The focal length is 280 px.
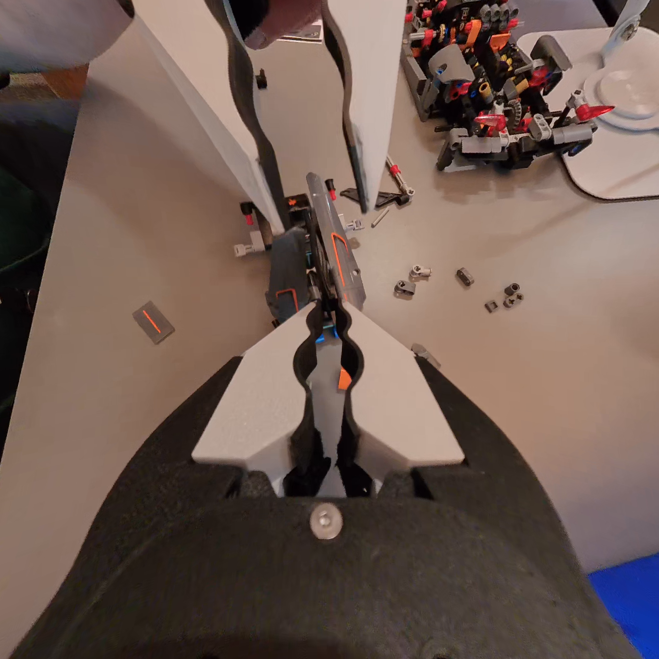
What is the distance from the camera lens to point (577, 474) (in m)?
0.182

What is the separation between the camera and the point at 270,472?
0.223 ft

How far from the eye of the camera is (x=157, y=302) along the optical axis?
216 millimetres

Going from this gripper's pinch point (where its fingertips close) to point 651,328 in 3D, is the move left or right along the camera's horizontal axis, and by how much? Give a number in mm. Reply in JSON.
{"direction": "right", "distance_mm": 246}

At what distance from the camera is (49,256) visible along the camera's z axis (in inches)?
8.91

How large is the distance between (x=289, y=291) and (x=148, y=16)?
110 millimetres

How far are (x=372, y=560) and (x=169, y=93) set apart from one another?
15.90 inches

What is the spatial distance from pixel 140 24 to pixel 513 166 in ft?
0.876

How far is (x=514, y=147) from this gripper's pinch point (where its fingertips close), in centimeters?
22.1

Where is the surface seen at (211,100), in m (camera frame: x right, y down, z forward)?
(-0.034, -0.066, 0.080)

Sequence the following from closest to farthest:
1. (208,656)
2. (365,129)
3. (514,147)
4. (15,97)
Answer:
(208,656)
(365,129)
(514,147)
(15,97)

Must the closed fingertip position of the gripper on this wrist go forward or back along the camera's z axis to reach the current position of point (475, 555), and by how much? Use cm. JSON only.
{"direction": "back", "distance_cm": 10.7}

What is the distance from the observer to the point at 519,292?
0.221 meters

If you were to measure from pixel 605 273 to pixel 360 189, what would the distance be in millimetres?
253

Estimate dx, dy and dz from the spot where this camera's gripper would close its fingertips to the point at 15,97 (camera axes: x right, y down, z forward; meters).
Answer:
(-0.378, -0.264, 0.180)

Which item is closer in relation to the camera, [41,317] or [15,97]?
[41,317]

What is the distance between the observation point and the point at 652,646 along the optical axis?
110 mm

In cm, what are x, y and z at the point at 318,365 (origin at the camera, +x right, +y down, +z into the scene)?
(-0.8, 2.7, 20.3)

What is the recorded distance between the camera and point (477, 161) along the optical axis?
0.850 feet

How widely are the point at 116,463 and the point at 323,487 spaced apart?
137 millimetres

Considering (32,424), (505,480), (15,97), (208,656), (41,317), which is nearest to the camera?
(208,656)

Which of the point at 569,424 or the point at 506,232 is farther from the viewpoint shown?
the point at 506,232

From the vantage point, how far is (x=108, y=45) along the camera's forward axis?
22.7 cm

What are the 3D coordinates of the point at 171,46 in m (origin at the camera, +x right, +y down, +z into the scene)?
(-0.043, -0.077, 0.075)

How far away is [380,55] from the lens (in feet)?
0.245

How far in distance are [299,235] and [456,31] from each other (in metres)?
0.292
